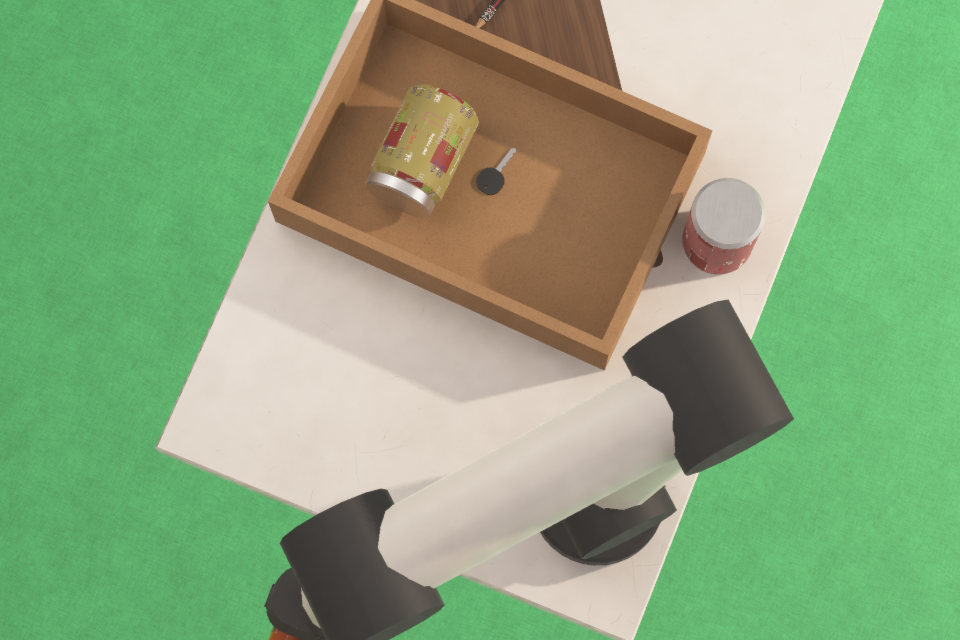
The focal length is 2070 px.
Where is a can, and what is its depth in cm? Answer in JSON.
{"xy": [723, 225], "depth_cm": 205.8}
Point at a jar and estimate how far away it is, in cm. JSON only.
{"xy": [421, 150], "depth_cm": 210.7}
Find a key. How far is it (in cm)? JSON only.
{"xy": [493, 176], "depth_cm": 218.0}
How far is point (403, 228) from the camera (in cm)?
217.1
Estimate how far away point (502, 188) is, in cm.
218.0
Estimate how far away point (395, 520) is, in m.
1.749
